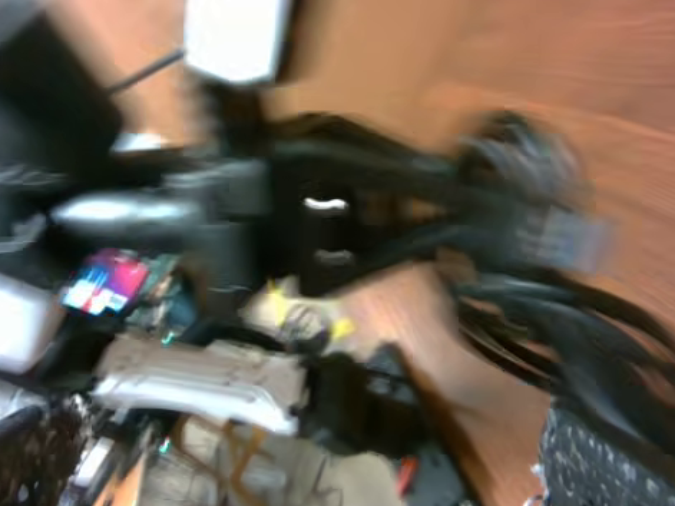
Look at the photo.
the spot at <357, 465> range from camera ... 74.7 in.
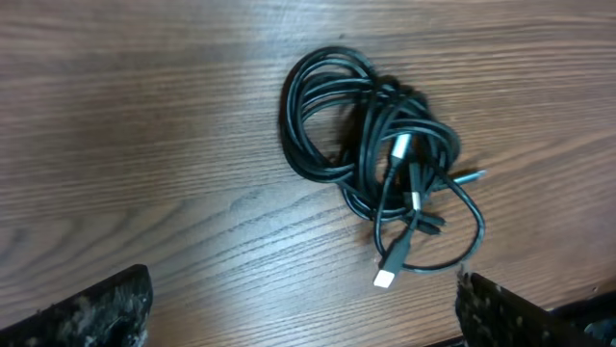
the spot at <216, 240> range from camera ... 8.7 in.
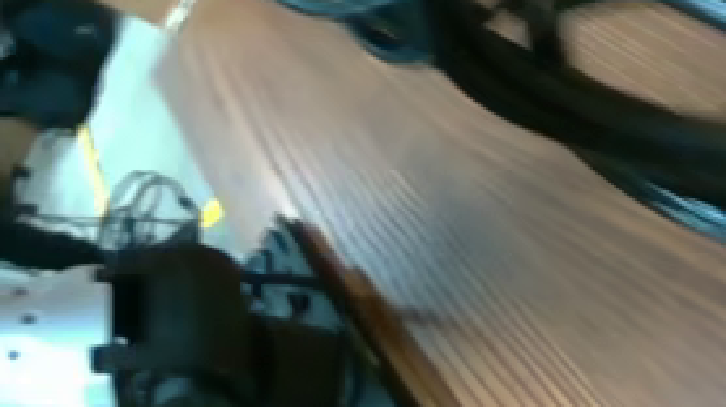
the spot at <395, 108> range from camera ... 23.0 in.
